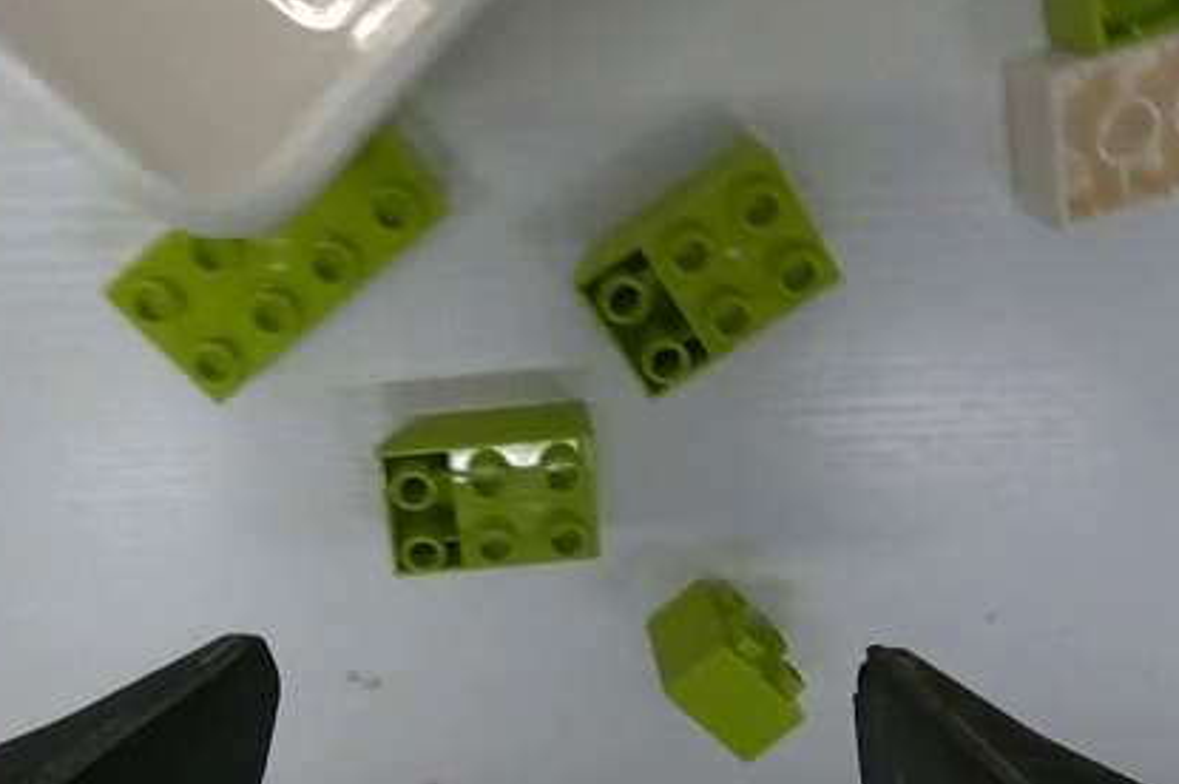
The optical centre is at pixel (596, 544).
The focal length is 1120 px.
> Measured from the camera, what are the coordinates of the smallest along x right, y down, z forward? Please use cm.
(3.0, 2.9, 25.9)
